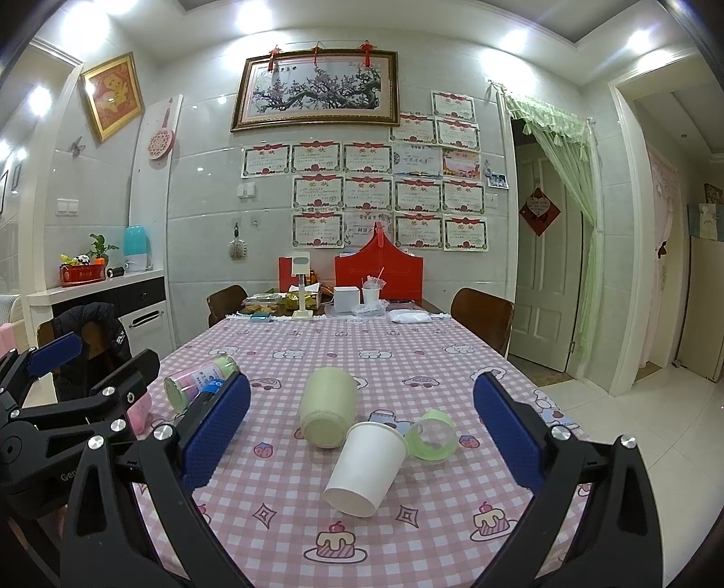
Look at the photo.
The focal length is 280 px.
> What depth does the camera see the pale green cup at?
32.4 cm
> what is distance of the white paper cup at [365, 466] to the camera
23.1 cm
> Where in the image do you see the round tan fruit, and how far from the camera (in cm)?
not in frame
